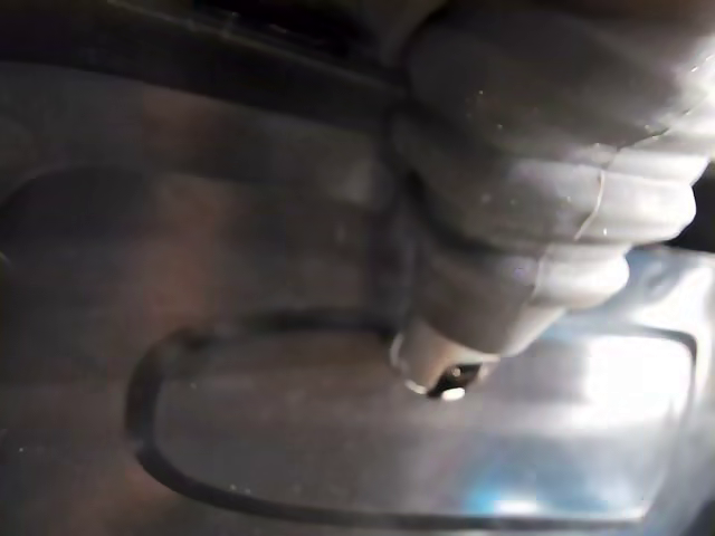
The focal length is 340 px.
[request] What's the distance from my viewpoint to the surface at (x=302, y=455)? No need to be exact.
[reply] 0.12 m
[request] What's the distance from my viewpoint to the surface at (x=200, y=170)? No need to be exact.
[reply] 0.10 m
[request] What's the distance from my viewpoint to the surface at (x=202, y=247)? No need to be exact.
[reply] 0.10 m
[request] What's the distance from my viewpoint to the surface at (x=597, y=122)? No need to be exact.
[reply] 0.06 m
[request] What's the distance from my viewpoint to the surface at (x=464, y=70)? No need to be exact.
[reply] 0.06 m
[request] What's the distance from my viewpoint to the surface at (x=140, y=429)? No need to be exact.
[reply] 0.11 m
